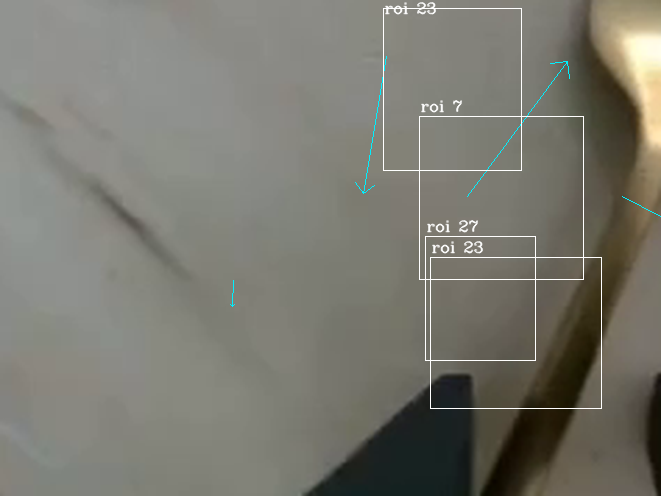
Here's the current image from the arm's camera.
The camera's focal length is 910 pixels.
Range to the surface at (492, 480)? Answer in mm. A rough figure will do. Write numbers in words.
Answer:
One hundred two millimetres
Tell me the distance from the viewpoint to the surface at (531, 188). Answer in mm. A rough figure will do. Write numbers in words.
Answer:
Ninety-eight millimetres
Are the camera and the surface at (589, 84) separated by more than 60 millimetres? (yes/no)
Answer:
Yes
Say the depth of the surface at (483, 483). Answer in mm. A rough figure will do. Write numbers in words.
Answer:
One hundred three millimetres
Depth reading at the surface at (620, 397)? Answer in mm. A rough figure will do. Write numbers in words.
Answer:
Ninety-eight millimetres
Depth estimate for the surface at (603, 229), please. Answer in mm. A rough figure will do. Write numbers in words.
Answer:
Ninety-six millimetres
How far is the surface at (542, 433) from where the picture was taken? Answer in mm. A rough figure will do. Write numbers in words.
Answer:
One hundred millimetres
